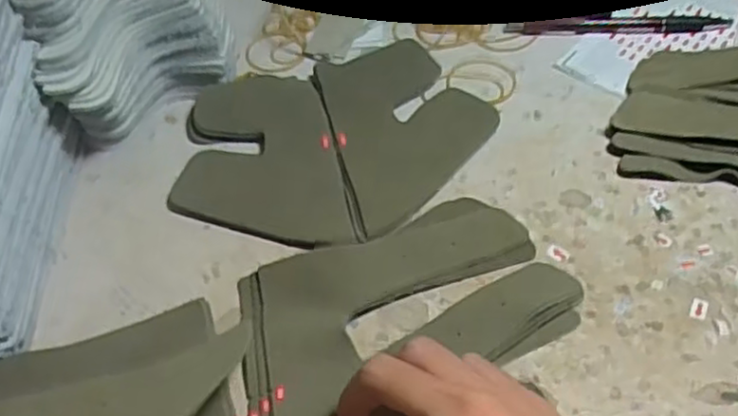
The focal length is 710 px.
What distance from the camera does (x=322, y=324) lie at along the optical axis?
356 millimetres

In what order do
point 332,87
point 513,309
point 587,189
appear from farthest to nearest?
1. point 332,87
2. point 587,189
3. point 513,309

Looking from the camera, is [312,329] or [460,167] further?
[460,167]

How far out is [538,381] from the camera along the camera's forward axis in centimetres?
34.1

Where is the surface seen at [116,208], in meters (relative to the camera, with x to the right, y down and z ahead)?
(-0.154, 0.000, 0.432)

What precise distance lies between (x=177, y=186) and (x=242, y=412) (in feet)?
0.512

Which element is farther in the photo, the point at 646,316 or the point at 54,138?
the point at 54,138

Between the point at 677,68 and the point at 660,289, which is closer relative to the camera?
the point at 660,289

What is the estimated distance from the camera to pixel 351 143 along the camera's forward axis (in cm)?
43.5

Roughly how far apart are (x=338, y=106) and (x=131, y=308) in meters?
0.175

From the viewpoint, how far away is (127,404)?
343 millimetres

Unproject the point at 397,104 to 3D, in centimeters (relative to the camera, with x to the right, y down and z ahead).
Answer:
(1.9, -6.6, 45.6)

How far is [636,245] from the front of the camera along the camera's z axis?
38.3 cm

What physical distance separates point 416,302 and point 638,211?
0.136m

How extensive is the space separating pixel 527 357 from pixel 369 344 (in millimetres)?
79

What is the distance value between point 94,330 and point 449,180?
0.214m

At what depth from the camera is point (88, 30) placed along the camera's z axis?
0.392 metres

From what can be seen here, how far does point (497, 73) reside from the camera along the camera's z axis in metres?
0.468

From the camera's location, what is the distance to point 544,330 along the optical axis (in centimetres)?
35.2

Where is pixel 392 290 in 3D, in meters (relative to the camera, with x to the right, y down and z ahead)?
(0.012, 0.042, 0.365)

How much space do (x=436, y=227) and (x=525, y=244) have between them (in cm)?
4.9

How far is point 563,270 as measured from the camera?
0.376 m

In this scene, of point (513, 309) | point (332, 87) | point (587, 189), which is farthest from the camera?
point (332, 87)
